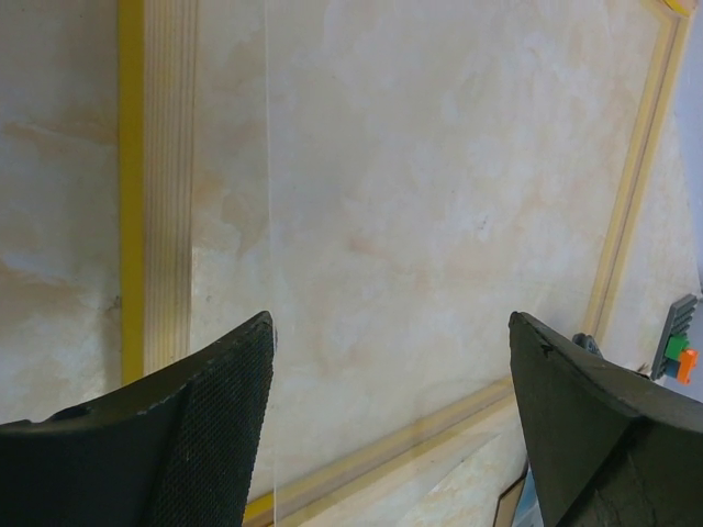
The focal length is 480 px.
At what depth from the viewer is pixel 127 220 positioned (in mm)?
155

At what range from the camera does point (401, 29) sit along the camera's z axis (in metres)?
0.202

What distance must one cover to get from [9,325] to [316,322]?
11.2 centimetres

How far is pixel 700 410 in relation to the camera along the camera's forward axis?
0.236 ft

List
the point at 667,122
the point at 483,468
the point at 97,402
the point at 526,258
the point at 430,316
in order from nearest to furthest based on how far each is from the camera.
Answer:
1. the point at 97,402
2. the point at 430,316
3. the point at 526,258
4. the point at 483,468
5. the point at 667,122

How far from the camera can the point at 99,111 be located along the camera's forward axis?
142 mm

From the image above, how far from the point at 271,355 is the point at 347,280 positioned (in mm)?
82

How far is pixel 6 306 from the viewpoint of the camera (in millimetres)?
141

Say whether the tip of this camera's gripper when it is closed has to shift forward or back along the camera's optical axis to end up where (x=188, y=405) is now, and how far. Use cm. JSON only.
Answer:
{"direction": "back", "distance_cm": 6.0}

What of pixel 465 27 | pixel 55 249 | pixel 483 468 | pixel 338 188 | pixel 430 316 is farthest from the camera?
pixel 483 468

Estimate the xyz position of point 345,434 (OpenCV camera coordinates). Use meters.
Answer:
(-0.003, 0.092, 0.255)

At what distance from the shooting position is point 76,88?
13.7 centimetres

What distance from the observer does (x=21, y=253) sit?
140mm

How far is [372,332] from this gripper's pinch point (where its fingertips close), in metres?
0.100

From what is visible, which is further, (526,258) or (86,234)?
(526,258)

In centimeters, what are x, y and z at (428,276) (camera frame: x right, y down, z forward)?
(4.4, 0.7, 26.4)

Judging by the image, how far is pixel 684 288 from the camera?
727 millimetres

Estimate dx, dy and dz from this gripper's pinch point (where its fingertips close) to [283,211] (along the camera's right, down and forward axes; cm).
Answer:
(-4.0, -4.0, 4.2)

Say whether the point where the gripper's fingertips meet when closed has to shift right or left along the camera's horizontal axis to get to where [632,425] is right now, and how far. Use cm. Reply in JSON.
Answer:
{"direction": "right", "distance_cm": 3.0}

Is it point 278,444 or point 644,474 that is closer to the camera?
point 644,474

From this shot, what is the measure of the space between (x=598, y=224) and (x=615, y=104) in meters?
0.103

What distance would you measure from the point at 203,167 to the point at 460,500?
33.7cm

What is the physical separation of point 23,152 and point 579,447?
6.06 inches

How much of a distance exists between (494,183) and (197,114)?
0.184 metres

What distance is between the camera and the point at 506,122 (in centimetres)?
27.2

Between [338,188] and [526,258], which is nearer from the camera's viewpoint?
[338,188]

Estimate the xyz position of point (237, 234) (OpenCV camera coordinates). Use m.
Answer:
(-0.042, -0.011, 0.181)
